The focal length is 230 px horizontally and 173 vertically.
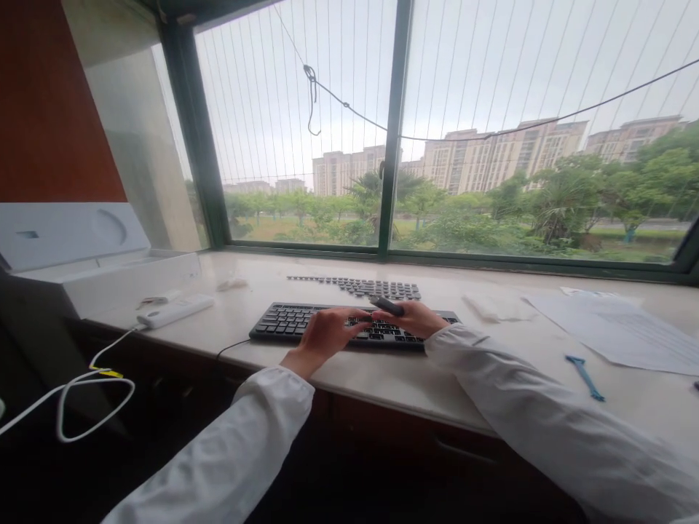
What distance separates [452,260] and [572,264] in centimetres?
40.5

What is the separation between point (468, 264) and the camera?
0.95 m

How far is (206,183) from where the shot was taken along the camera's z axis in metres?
1.11

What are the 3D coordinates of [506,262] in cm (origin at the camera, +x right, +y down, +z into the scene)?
(61.8, 0.3, 94.7)

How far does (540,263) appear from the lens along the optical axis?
936 millimetres

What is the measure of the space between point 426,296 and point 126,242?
1014 mm

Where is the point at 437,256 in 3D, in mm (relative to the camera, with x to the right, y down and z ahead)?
(363, -30, 972)

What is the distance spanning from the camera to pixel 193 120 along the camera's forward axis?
958mm

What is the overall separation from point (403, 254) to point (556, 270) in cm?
55.1

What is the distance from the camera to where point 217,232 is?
1.22m

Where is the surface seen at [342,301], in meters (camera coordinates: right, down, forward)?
(-0.020, 0.140, 0.611)

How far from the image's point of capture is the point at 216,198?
1138 millimetres

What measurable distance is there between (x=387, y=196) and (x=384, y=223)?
13.9 centimetres

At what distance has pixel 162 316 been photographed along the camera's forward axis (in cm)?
48.7

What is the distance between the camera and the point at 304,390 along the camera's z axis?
0.28m

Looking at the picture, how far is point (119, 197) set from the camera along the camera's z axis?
72.4cm
